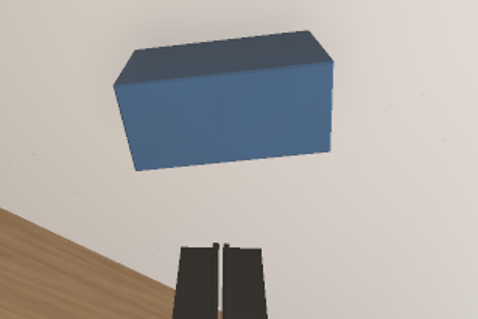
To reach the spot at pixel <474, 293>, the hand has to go right.
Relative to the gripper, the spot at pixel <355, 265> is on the right.
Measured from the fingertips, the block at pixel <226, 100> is 11.3 centimetres away.
